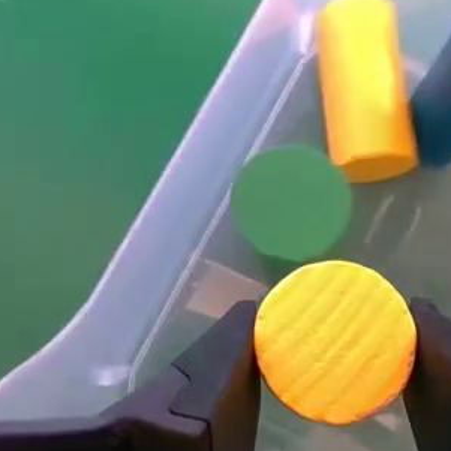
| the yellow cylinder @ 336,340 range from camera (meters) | 0.09 |
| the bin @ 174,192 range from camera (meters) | 0.19 |
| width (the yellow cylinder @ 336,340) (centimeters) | 3 |
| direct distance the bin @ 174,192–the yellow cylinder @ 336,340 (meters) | 0.12 |
